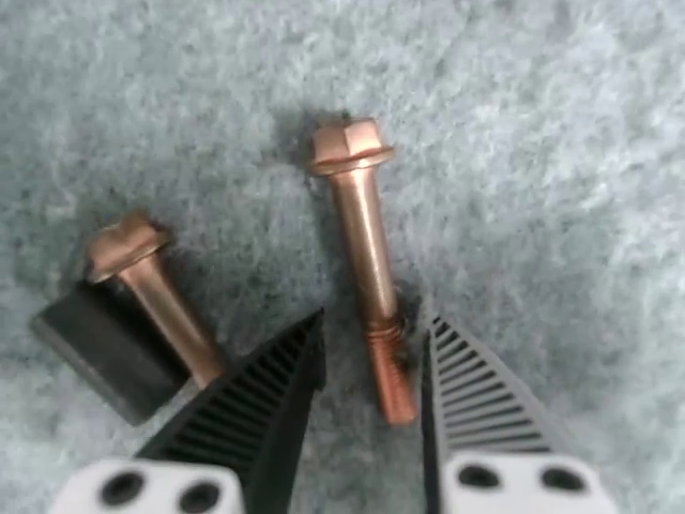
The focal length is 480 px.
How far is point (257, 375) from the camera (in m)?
0.103
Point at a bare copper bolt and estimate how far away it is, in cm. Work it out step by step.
Pixel: (122, 251)
Opposite edges: (101, 231), (211, 338)
Size in the image = √((211 − 101)² + (338 − 231)²) = 153 px
Actual size ≈ 3.4 cm
Depth = focal length × actual size / size in the image = 480 × 3.4 / 153 = 10.7 cm
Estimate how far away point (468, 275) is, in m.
0.117
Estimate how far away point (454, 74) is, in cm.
10.8
